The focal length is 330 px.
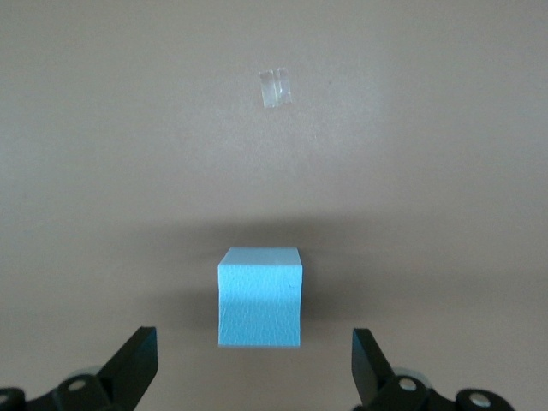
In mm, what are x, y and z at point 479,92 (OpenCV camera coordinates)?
(164, -95, 266)

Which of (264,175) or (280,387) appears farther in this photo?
(280,387)

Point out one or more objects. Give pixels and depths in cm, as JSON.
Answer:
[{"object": "small matte sky-blue cube", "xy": [259, 297], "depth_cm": 20.2}]

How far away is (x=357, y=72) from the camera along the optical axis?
26.5 centimetres

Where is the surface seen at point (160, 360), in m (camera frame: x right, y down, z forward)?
(-0.105, 0.137, 0.299)

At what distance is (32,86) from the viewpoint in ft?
0.881

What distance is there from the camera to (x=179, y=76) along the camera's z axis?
267mm

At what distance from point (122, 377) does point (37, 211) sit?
230mm

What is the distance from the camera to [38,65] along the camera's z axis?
0.266 meters

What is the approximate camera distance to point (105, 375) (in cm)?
11.3

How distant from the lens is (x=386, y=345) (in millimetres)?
295

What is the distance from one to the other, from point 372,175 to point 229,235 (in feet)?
0.429

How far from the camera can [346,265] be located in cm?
28.6

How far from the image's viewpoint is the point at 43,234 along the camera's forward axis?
0.284m

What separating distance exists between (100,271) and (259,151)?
0.174 m

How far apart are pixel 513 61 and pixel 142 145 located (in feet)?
1.010
